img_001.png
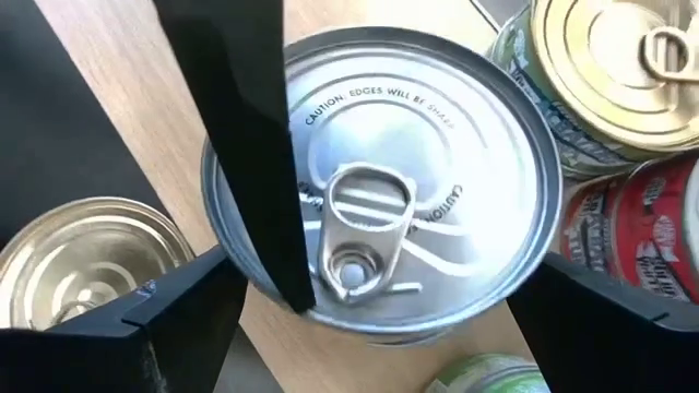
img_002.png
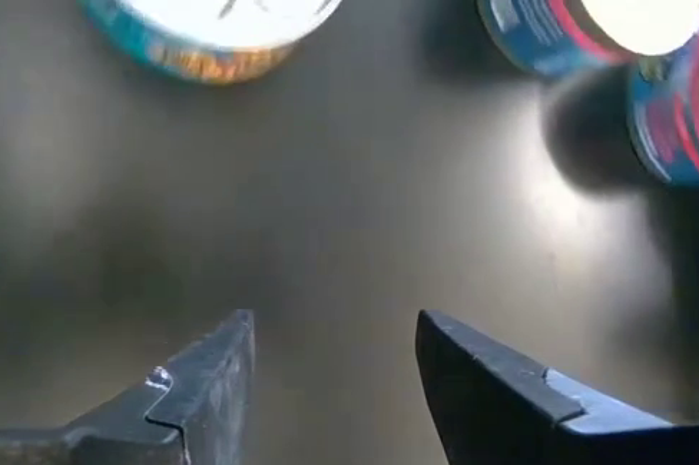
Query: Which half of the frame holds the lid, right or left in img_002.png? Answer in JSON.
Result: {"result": "right"}
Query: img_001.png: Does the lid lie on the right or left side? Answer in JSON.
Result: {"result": "left"}
